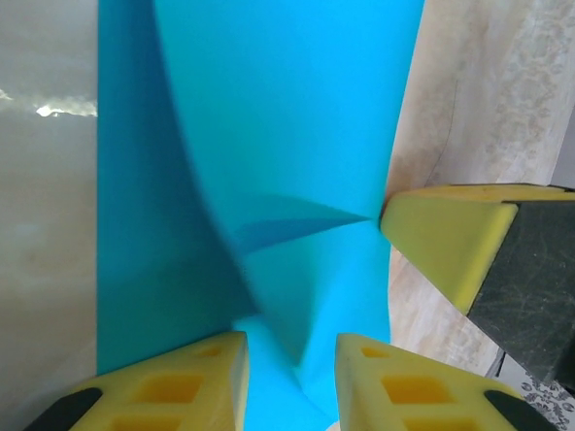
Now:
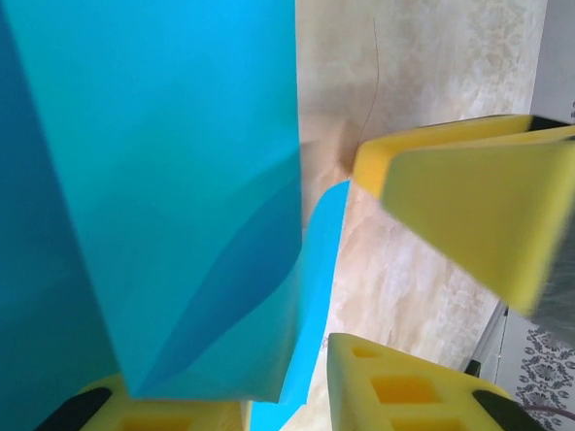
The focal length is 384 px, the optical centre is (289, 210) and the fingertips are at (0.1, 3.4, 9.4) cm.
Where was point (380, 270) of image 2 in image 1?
[414, 308]
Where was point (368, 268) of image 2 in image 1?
[406, 304]
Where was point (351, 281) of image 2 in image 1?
[392, 312]
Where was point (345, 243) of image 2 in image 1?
[394, 278]
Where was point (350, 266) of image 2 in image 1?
[394, 299]
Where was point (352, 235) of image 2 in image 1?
[401, 271]
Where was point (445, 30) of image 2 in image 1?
[502, 98]
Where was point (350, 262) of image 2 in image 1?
[395, 296]
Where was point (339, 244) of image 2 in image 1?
[388, 275]
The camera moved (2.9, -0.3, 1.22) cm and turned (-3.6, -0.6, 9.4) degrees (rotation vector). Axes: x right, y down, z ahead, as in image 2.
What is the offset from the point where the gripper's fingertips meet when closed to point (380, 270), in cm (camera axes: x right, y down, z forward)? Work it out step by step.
In image 1: (414, 308)
Lens distortion: small
Without the rotation = (414, 308) rotated by (3.6, 0.6, -9.4) degrees = (429, 261)
Parallax in x = 429 - 380 = 49 px
Pixels from centre = 429 - 289 = 140 px
Depth = (focal length * move right - pixels from centre * move ahead) / parallax = (384 * 2.9 - 140 * 1.22) / 49 = (1113.6 - 170.8) / 49 = 942.8 / 49 = 19.2 cm
Right of the camera = (x - centre x) * depth / focal length = (380 - 289) * 19.2 / 384 = 4.5 cm
Down from the camera = (y - centre y) * depth / focal length = (270 - 210) * 19.2 / 384 = 3.0 cm
From the fingertips = (right, down, depth) - fingertips = (4.5, 3.0, 19.2) - (0.1, 3.4, 9.4) = (4.4, -0.4, 9.8) cm
Would the fingertips close on that exact spot? no
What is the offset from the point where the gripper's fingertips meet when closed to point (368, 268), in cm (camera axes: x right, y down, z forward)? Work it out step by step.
In image 1: (406, 304)
Lens distortion: small
Without the rotation = (406, 304) rotated by (3.6, 0.6, -9.4) degrees = (421, 259)
Parallax in x = 421 - 368 = 53 px
Pixels from centre = 421 - 289 = 132 px
Depth = (focal length * move right - pixels from centre * move ahead) / parallax = (384 * 2.9 - 132 * 1.22) / 53 = (1113.6 - 161.04) / 53 = 952.56 / 53 = 18.0 cm
Right of the camera = (x - centre x) * depth / focal length = (368 - 289) * 18.0 / 384 = 3.7 cm
Down from the camera = (y - centre y) * depth / focal length = (268 - 210) * 18.0 / 384 = 2.7 cm
From the fingertips = (right, down, depth) - fingertips = (3.7, 2.7, 18.0) - (0.1, 3.4, 9.4) = (3.6, -0.7, 8.6) cm
Would the fingertips close on that exact spot? no
